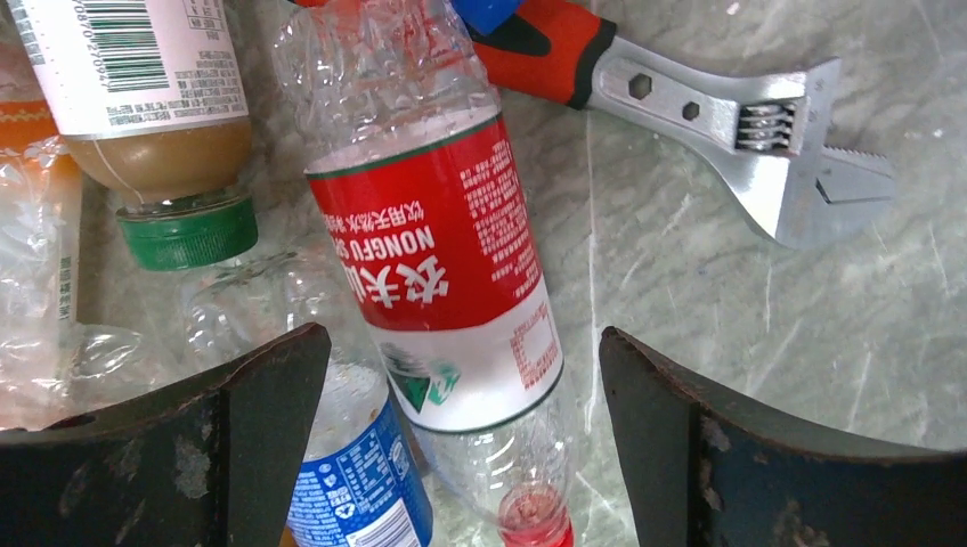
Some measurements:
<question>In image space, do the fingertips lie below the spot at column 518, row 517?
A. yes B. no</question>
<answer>B</answer>
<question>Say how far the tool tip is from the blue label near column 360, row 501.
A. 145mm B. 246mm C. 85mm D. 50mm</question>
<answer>C</answer>
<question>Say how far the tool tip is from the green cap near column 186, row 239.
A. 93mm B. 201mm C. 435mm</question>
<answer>A</answer>
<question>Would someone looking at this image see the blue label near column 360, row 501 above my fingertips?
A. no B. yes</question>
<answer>A</answer>
